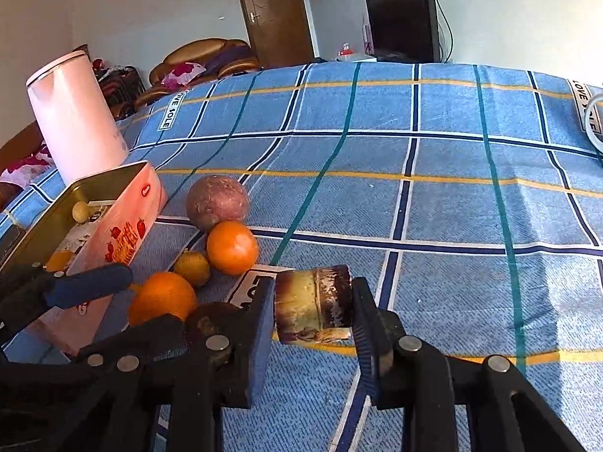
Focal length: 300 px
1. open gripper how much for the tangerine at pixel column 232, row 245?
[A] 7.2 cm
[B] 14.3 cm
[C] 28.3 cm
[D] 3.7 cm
D
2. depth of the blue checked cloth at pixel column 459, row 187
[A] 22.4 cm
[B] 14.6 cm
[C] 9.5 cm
A
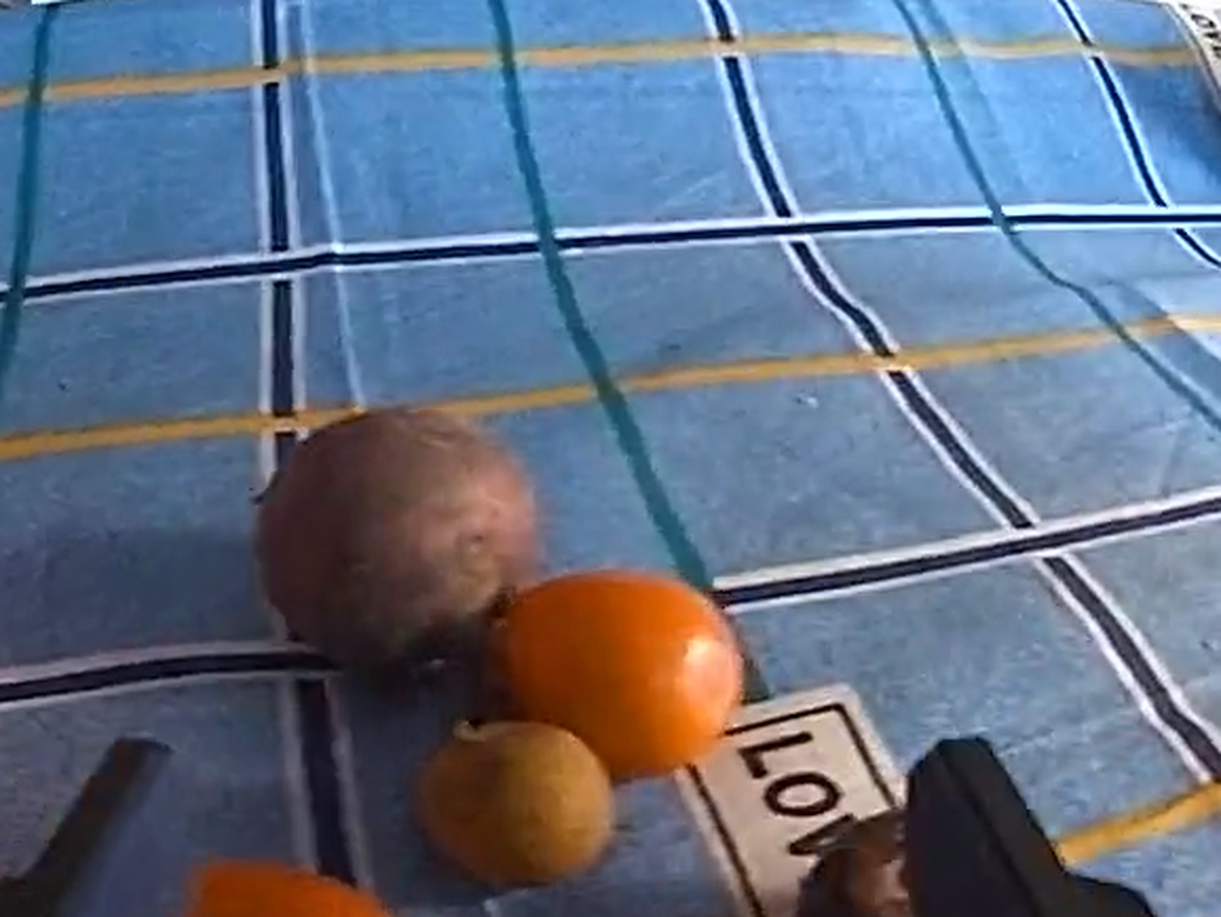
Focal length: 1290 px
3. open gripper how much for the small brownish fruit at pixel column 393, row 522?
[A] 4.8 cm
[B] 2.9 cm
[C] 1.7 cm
A
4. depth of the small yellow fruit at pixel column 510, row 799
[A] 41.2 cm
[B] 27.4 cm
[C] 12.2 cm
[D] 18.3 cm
D
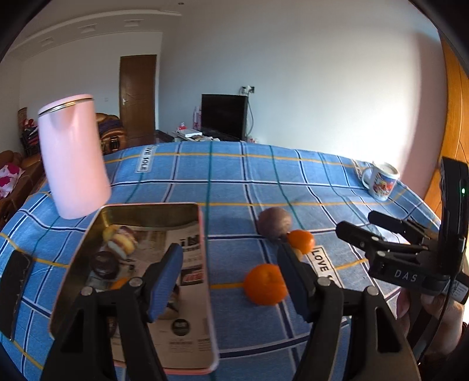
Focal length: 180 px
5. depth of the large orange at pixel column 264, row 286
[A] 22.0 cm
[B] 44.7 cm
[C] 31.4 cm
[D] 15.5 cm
D
